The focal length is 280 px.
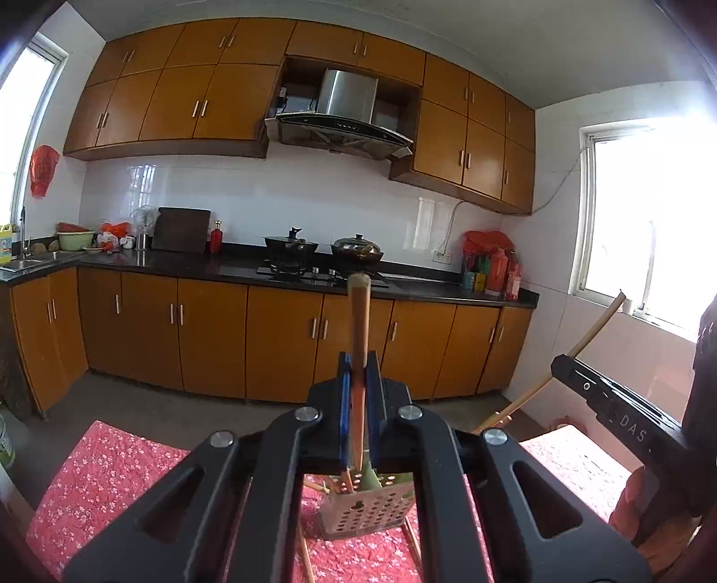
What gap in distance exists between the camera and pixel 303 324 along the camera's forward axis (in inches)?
54.76

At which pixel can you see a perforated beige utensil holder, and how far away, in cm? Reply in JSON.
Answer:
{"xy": [369, 511], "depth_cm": 27.1}

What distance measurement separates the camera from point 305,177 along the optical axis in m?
1.750

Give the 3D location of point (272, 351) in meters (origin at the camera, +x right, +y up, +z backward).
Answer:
(-0.446, -0.310, -1.384)

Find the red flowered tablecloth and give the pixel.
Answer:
(112,475)

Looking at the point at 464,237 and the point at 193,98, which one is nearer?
the point at 193,98

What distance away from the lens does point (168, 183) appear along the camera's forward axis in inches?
59.42

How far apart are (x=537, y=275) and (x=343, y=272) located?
4.842 feet

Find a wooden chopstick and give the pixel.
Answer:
(358, 332)

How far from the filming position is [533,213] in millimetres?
1836

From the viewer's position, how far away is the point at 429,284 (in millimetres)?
1872

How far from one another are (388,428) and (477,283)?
2.129 m

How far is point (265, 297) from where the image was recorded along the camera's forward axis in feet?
4.296

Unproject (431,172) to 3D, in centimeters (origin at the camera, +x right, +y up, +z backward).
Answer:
(46.7, 75.7, -157.6)

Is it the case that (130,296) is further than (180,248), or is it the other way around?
(180,248)

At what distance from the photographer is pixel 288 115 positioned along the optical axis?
1219mm

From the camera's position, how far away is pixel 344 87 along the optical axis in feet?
4.491

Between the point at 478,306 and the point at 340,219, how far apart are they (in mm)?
1099

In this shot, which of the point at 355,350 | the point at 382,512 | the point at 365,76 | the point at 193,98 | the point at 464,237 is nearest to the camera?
the point at 355,350

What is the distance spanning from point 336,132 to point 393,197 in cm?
69.8
